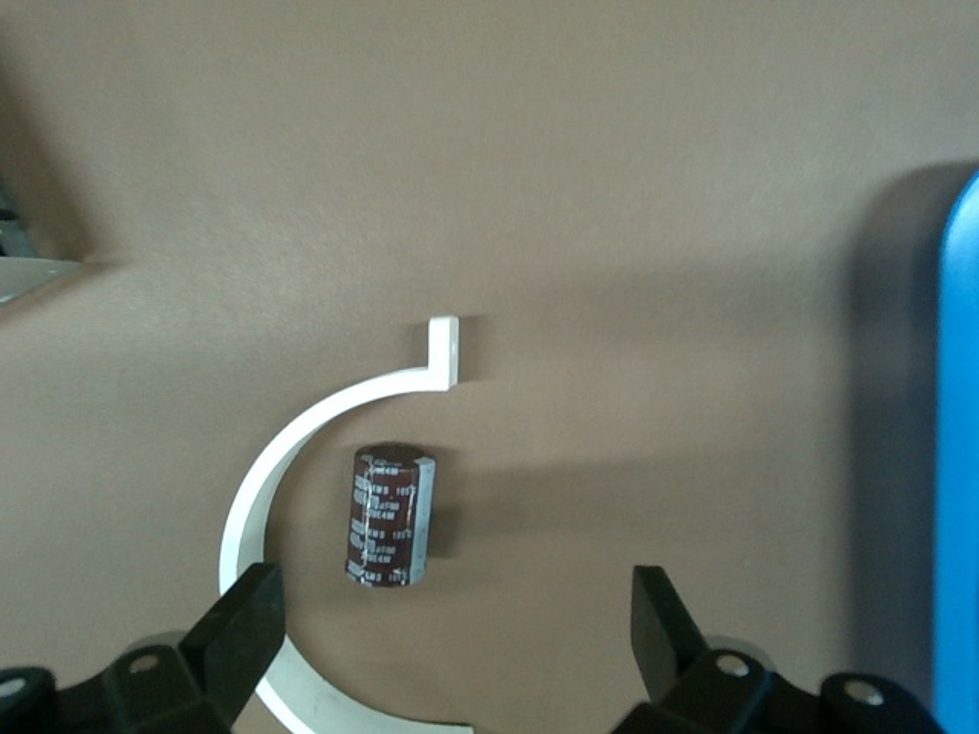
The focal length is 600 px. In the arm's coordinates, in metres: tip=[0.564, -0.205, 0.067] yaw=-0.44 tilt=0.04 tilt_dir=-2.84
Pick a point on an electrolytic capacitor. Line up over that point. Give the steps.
Electrolytic capacitor: pixel (390, 516)
Spot straight below the gripper: (473, 508)
Offset right in the picture ≈ -0.027 m
Offset up in the picture ≈ 0.008 m
Picture right, in the arm's axes = (cos(yaw), sin(yaw)) = (cos(-0.44), sin(-0.44)) = (0.905, -0.426)
Picture up, in the arm's axes = (-sin(yaw), cos(yaw)) = (0.426, 0.905)
Move = offset right × picture right + offset up × picture up = -0.027 × (0.905, -0.426) + 0.008 × (0.426, 0.905) = (-0.021, 0.019) m
Goal = tip + move = (0.564, -0.205) + (-0.021, 0.019) = (0.543, -0.186) m
Distance to move = √((-0.021)² + 0.019²) = 0.028 m
Lined up to begin with (within 0.02 m)? 0.028 ≥ 0.02, so no
